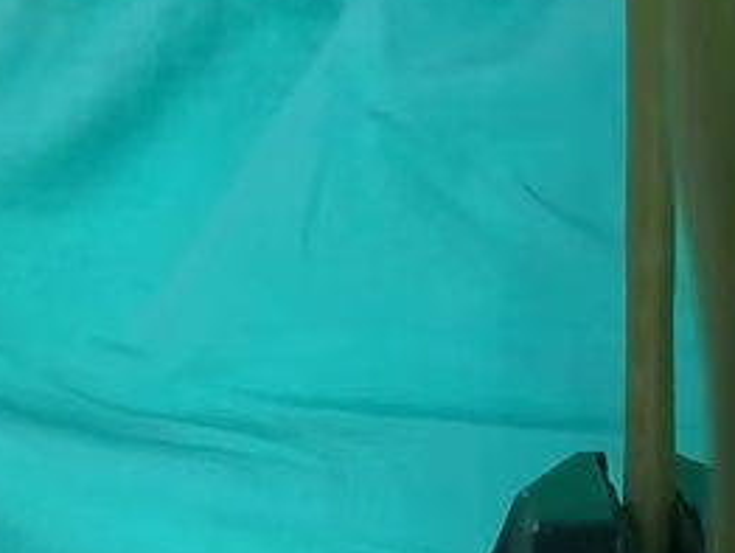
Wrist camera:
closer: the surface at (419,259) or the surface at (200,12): the surface at (419,259)
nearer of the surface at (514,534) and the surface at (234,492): the surface at (514,534)
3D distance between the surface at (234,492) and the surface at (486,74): 10 cm
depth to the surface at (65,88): 26 cm
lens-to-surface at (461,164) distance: 22 cm
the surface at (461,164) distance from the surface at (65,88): 10 cm
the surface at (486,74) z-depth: 22 cm
